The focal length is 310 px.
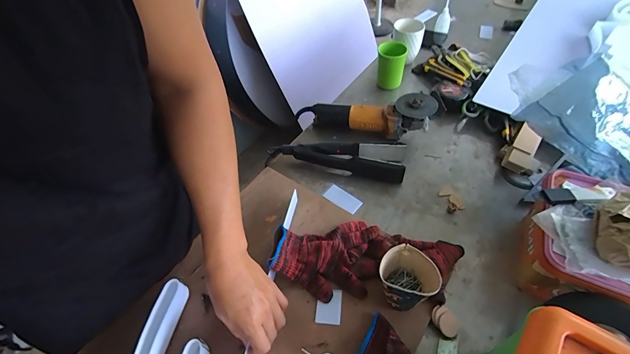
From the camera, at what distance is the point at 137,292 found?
1.692 ft

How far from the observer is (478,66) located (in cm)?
79.2

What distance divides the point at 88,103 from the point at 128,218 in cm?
16.5

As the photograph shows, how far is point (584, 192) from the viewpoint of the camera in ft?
1.507

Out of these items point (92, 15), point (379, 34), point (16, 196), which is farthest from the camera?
point (379, 34)

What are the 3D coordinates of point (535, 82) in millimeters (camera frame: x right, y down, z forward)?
(388, -167, 538)

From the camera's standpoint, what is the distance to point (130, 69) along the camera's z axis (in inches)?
10.16

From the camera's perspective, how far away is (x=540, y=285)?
1.520ft

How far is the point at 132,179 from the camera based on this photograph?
0.335 meters

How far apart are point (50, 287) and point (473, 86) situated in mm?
906

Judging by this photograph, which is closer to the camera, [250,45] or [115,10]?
[115,10]

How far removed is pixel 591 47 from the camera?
797 mm

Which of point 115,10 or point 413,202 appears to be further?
point 413,202

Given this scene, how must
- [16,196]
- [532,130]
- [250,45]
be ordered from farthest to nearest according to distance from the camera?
[250,45]
[532,130]
[16,196]

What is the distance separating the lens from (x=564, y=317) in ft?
1.011

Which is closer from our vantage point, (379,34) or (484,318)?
(484,318)

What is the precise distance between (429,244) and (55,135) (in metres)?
0.506

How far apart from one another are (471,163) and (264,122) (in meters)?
0.981

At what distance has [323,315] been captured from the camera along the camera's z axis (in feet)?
1.610

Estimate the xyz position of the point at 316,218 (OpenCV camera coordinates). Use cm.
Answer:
(0.3, 7.9, 59.9)

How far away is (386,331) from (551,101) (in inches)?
18.17

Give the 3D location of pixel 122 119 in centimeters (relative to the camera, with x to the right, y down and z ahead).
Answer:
(-16.7, -5.0, 27.8)

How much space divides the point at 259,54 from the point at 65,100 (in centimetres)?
127.1
